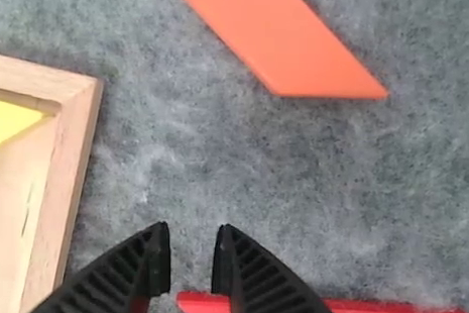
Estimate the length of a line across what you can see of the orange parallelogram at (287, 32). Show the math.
Real size ≈ 2.6 cm
Endpoints: (249, 69), (312, 9)
Apparent size = sqrt((312 - 249)^2 + (69 - 9)^2) = 87 px
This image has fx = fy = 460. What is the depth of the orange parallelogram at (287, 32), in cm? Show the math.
Distance = focal length * real size / apparent size = 460 * 2.6 / 87 = 13.7 cm
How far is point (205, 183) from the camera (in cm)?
15.6
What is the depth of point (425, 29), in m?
0.149
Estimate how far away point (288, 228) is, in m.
0.156
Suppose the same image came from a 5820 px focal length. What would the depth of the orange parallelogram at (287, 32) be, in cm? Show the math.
Distance = focal length * real size / apparent size = 5820 * 2.6 / 87 = 173.9 cm
